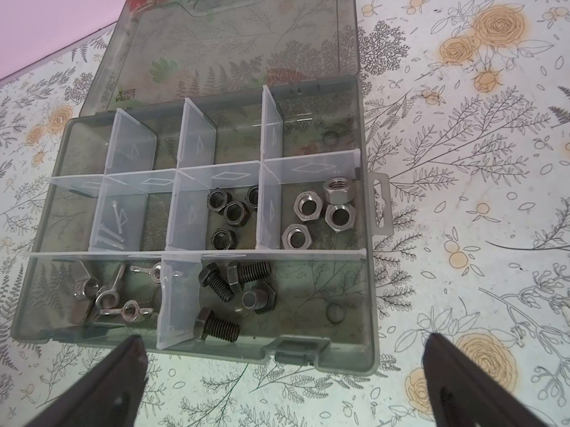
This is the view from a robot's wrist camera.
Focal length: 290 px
**Shift the hand to face the lid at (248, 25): how much over and up or down? Reply in plain English.**
Needs 2 in left and 4 in up to point at the lid.

**Find the depth of the lid. Answer in a sentence.**
The depth is 13 in.

